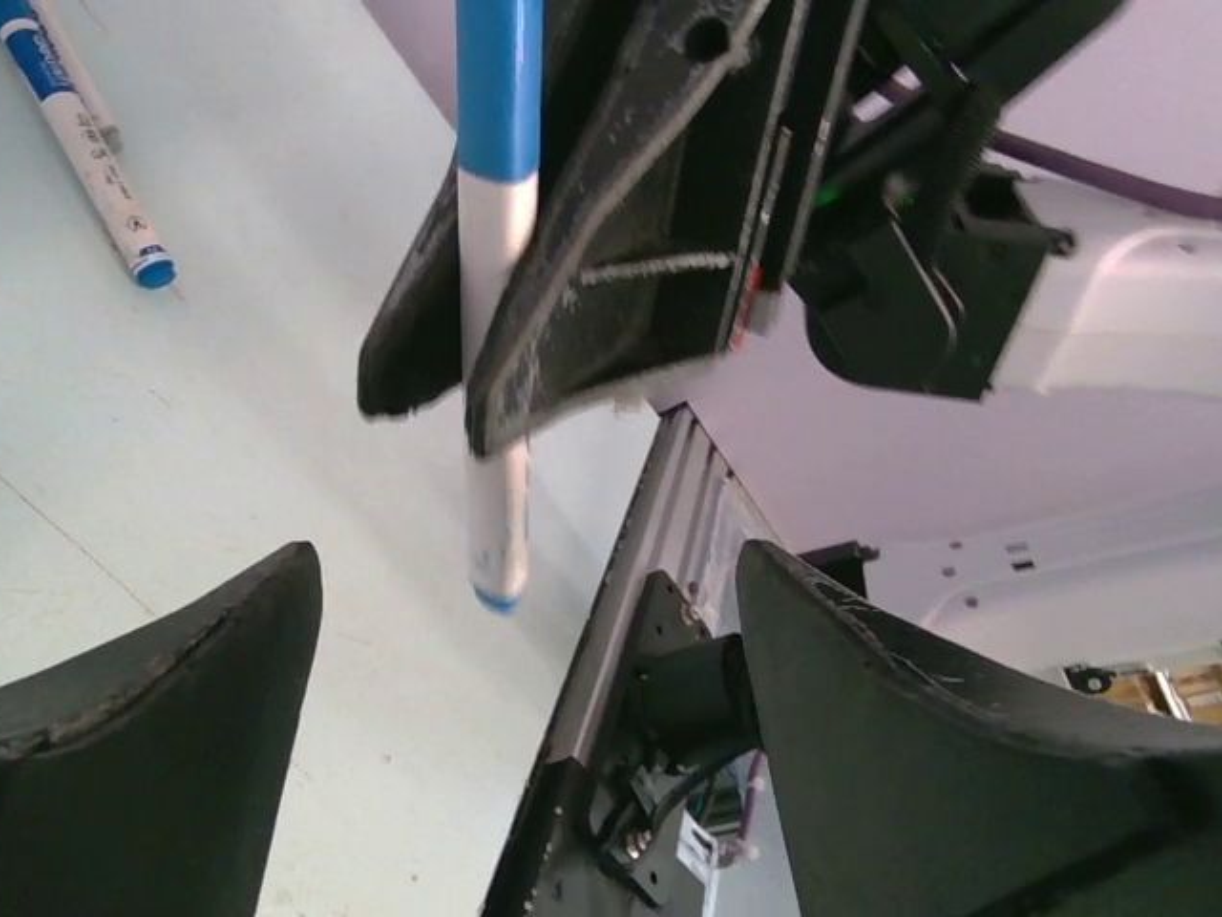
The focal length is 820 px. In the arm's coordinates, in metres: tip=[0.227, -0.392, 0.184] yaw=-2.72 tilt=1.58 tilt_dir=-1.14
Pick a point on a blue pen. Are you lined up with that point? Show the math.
Blue pen: at (73, 125)
Spot straight below the gripper: (88, 779)
Offset right in the image ≈ -0.095 m
Offset up in the image ≈ 0.220 m
Image right, in the arm's axes = (cos(yaw), sin(yaw)) = (cos(-2.72), sin(-2.72)) = (-0.912, -0.409)
Image up, in the arm's axes = (-sin(yaw), cos(yaw)) = (0.409, -0.912)
Move = offset right · image right + offset up · image up = -0.095 · (-0.912, -0.409) + 0.220 · (0.409, -0.912) = (0.177, -0.162) m
Goal = tip + move = (0.227, -0.392) + (0.177, -0.162) = (0.404, -0.554) m
Distance to move = √(0.177² + (-0.162)²) = 0.240 m
Lined up (within 0.02 m)? 0.240 ≥ 0.02, so no
